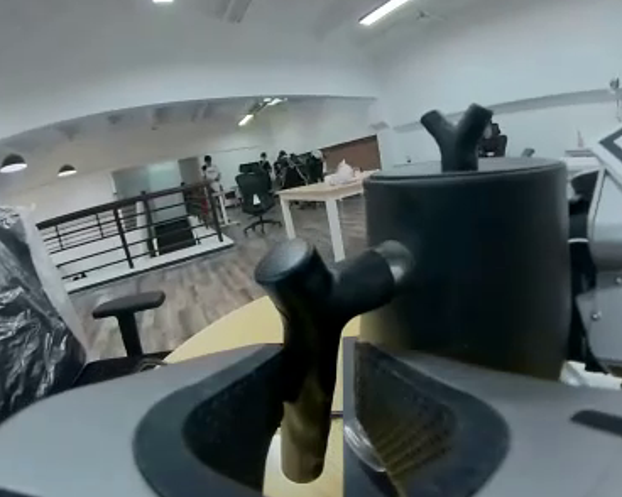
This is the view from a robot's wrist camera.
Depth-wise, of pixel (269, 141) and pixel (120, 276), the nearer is pixel (120, 276).
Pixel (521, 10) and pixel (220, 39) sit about 14.5 feet from each other.
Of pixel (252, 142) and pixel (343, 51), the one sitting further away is pixel (252, 142).
